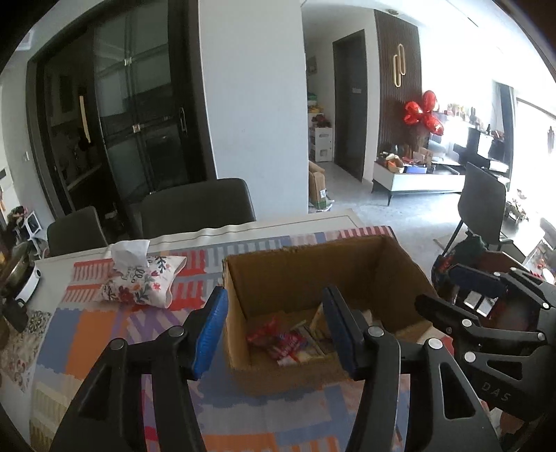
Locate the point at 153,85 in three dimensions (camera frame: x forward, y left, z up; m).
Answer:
(0.918, 0.760, 0.943)

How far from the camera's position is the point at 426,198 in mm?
2216

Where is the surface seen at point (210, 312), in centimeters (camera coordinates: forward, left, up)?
(9.4, 3.1, -3.6)

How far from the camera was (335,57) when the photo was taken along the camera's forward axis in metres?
2.308

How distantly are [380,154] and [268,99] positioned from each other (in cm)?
163.0

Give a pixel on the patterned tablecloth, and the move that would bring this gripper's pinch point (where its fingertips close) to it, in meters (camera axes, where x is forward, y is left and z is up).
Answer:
(104,330), offset (0.181, 0.362, -0.166)

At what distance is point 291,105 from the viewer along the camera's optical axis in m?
1.094

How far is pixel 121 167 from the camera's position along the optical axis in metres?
1.170

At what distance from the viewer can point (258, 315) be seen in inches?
13.52

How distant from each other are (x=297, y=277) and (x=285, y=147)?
112.4cm

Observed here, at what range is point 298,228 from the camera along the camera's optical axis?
572mm

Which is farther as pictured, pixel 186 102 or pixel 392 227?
pixel 392 227

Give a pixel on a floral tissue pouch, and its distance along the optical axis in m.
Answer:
[139, 282], 0.356 m

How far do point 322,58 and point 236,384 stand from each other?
415.5 centimetres

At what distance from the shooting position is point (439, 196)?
2279 mm

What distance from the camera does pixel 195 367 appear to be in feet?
0.206

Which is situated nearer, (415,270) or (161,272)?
(415,270)

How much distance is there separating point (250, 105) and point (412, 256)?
1602mm

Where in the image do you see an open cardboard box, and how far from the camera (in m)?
(313, 257), 0.280 m

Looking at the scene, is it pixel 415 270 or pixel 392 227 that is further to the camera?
pixel 392 227
